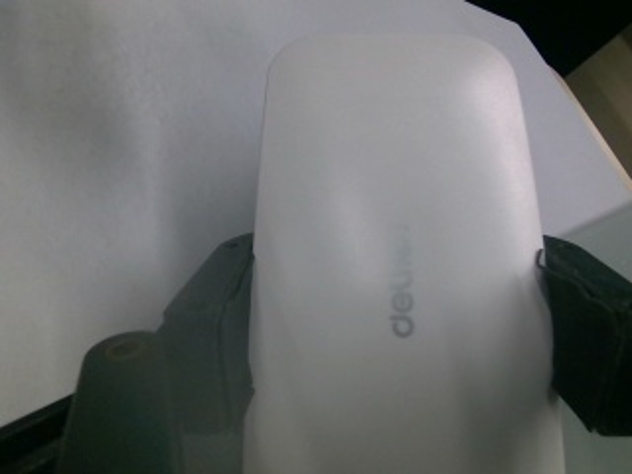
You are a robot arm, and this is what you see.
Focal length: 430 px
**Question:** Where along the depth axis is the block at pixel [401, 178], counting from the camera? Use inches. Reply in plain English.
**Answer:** The distance from the camera to the block at pixel [401, 178] is 3.2 in.

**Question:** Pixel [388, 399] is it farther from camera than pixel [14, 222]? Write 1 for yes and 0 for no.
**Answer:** 0

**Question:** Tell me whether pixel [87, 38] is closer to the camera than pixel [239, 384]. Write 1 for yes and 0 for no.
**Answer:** 0

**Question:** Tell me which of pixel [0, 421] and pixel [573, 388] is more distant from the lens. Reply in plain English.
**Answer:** Comparing how far pixel [0, 421] and pixel [573, 388] are from the camera, the farther is pixel [0, 421].

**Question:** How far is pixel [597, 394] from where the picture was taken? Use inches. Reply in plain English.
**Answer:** Along the camera's viewing axis, pixel [597, 394] is 2.5 in out.

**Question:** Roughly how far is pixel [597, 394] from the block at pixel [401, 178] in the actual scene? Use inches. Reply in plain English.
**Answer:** The direct distance between pixel [597, 394] and the block at pixel [401, 178] works out to 1.9 in.

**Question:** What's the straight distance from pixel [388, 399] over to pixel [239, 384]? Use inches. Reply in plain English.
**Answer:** The segment joining pixel [388, 399] and pixel [239, 384] has a length of 1.0 in.

